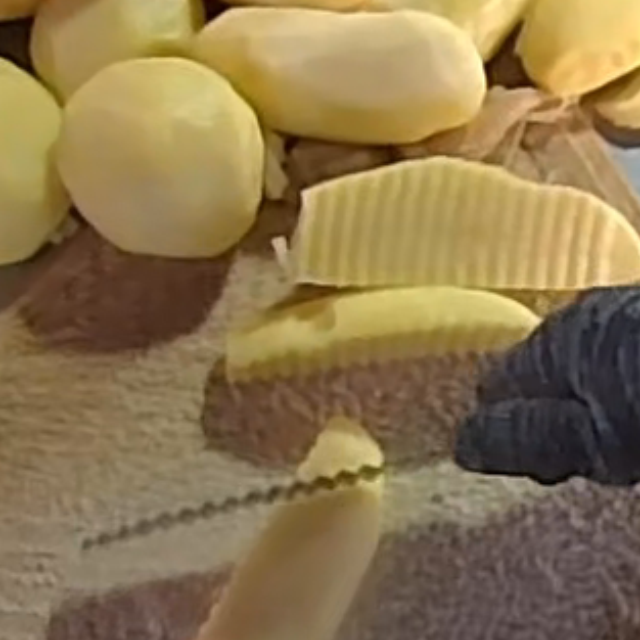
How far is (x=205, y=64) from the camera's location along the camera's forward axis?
548 millimetres

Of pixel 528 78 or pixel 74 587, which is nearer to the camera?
pixel 74 587

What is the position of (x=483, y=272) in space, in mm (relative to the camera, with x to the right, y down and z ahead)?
(65, -19, 537)

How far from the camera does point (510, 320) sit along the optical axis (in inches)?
20.47

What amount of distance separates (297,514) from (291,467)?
3.5 cm

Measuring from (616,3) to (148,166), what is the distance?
0.681ft

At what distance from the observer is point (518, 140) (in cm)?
57.6

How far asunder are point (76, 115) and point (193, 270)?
0.077 metres

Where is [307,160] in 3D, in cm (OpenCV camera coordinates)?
(-0.5, -6.6, 56.8)

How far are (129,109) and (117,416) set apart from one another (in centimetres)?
12.1

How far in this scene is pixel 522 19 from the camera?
568 mm

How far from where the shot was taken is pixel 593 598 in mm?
524

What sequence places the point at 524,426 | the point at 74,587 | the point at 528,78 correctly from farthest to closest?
the point at 528,78, the point at 74,587, the point at 524,426

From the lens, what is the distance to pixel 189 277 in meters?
0.558

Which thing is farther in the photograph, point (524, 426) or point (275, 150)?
point (275, 150)

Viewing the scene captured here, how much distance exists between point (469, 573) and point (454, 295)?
0.362ft

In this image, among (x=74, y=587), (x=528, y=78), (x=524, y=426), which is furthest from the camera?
(x=528, y=78)

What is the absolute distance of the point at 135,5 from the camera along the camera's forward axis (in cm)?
55.8

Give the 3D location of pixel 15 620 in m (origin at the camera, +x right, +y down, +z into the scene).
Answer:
(-0.119, 0.117, 0.516)

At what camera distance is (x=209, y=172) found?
516 mm

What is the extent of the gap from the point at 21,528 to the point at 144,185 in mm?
144

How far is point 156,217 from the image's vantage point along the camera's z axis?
0.526 meters
